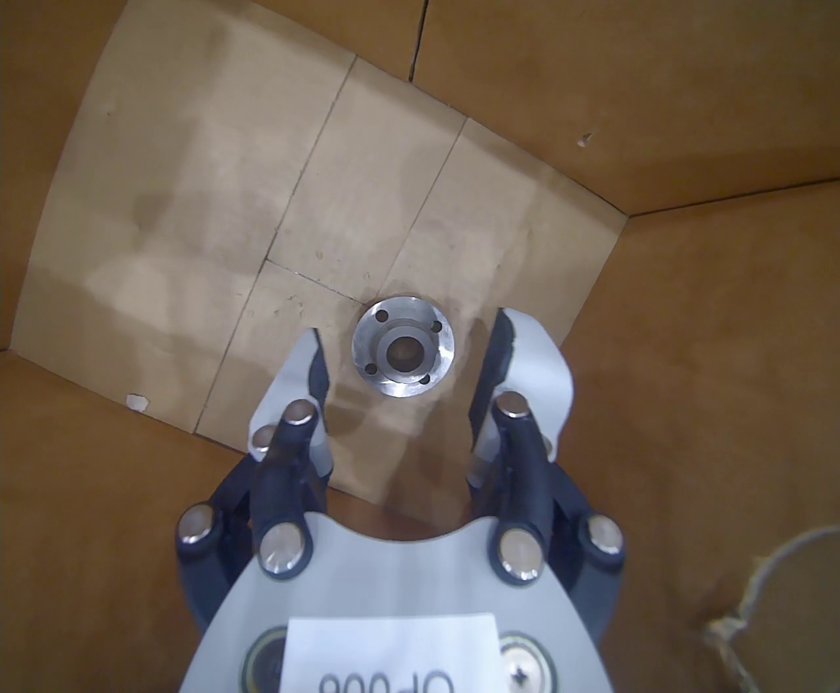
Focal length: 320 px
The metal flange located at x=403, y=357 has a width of 55 mm.
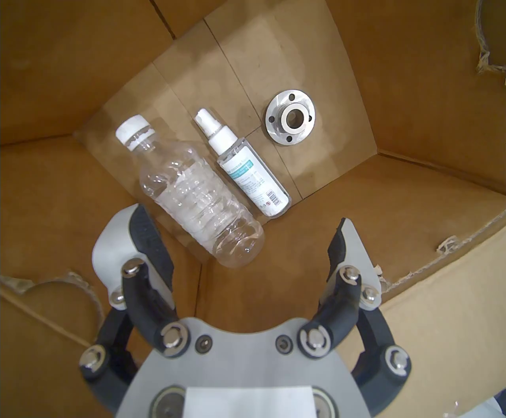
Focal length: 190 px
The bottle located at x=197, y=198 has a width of 67 mm.
